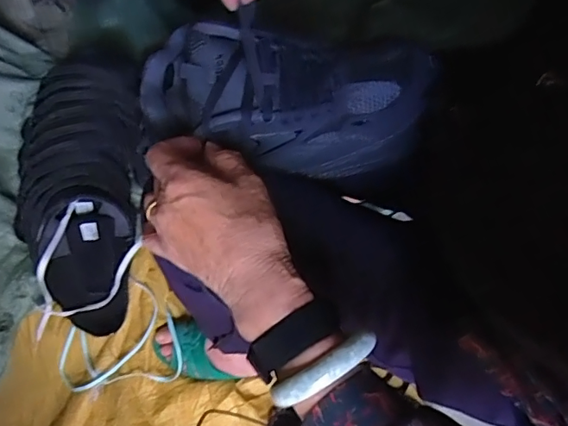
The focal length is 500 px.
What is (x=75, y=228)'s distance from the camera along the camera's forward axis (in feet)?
2.69

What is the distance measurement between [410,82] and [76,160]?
57.1 cm

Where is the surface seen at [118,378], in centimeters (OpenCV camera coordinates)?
(-27.4, 27.4, 83.2)

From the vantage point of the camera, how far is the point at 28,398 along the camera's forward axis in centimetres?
86.2

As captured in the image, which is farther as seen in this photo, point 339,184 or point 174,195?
point 339,184

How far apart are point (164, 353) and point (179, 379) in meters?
0.05

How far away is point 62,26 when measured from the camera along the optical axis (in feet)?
3.36

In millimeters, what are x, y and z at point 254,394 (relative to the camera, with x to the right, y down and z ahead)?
(-49, 298, 824)

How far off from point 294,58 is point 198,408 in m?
0.62

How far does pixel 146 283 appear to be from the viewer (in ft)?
2.85

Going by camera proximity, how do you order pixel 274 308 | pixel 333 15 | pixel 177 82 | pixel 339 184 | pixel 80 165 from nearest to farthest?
1. pixel 274 308
2. pixel 177 82
3. pixel 339 184
4. pixel 80 165
5. pixel 333 15

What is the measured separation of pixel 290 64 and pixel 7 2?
0.88 meters

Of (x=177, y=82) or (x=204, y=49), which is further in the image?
(x=177, y=82)

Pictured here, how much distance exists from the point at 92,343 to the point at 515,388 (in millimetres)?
690

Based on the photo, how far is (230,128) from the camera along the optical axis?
38.8 centimetres

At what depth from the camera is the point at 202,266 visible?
33.3 centimetres

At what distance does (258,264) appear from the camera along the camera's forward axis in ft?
1.01

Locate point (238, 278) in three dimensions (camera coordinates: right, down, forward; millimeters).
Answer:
(-28, 40, 310)

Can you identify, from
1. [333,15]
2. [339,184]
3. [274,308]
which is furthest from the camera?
[333,15]

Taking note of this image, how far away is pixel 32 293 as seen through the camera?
83.8 cm

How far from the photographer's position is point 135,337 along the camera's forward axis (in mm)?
856

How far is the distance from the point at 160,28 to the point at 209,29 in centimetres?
66.5

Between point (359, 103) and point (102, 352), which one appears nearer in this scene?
point (359, 103)
